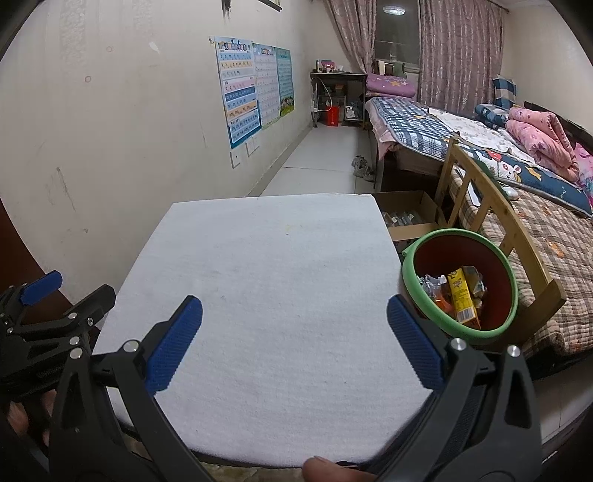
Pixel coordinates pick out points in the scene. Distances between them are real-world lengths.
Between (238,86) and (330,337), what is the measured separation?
1190 millimetres

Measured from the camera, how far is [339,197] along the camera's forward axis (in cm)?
54.6

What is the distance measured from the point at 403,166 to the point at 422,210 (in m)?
0.216

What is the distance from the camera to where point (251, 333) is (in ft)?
0.977

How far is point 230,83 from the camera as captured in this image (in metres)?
0.914

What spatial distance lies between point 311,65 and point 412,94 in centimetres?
126.7

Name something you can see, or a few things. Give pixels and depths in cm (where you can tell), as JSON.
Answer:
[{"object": "white-covered table", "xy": [259, 278], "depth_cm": 37.5}, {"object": "green-rimmed red bin", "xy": [461, 336]}, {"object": "yellow carton", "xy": [461, 297], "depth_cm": 33.0}, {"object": "cardboard box", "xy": [406, 215], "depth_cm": 95.8}]

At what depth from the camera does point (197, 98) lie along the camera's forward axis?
73.3 centimetres

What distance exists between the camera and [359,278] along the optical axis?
1.183 feet

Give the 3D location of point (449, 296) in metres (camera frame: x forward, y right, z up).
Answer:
(0.374, 0.315, -0.129)

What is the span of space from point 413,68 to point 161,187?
316.1cm

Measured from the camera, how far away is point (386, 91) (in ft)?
6.767

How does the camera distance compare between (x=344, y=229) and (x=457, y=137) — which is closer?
(x=344, y=229)

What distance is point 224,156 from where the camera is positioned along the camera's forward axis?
1005mm

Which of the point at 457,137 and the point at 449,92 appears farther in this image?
the point at 449,92

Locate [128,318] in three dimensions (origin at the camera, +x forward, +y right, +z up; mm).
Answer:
(309, -298, -153)

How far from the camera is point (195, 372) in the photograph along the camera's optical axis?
0.249m

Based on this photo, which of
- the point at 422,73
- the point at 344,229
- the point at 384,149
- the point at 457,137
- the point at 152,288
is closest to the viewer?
the point at 152,288
